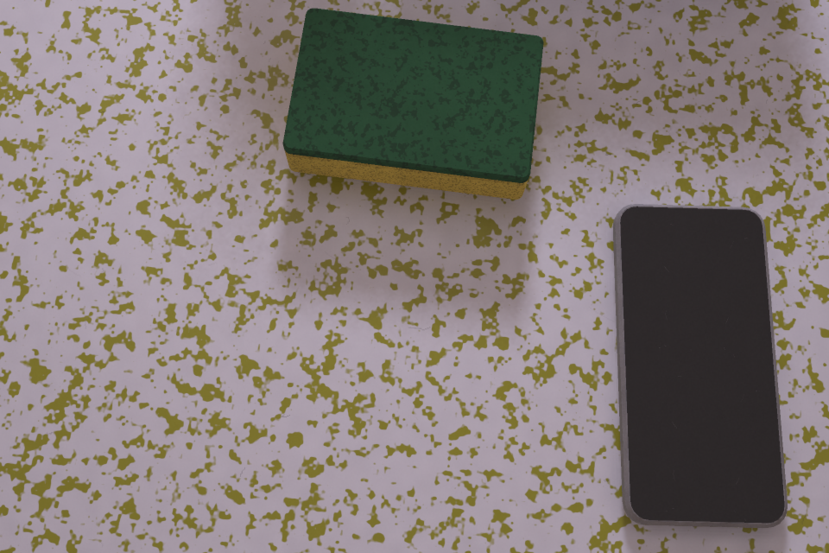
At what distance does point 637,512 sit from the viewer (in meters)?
0.412

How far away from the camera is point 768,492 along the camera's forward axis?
1.362 ft

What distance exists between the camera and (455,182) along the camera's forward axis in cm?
44.5

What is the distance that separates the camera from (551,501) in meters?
0.420

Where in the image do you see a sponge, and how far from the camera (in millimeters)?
(414, 104), 439 millimeters

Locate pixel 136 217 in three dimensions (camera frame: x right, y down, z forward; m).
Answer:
(-0.131, -0.028, 0.452)

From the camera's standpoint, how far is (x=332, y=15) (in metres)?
0.451

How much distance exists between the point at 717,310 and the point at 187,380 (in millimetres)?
243

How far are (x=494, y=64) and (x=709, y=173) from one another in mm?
118

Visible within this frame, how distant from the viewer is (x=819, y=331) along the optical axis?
0.443m

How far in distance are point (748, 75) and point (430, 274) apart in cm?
19.1

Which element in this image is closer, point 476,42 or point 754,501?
point 754,501

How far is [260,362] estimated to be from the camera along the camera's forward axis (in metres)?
0.434

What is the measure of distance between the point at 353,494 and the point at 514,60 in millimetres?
211

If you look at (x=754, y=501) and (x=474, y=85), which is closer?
(x=754, y=501)

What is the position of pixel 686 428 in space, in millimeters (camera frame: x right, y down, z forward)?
(120, 67, 422)

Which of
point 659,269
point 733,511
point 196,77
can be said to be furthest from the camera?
point 196,77

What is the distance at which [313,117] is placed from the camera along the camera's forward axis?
1.432 ft
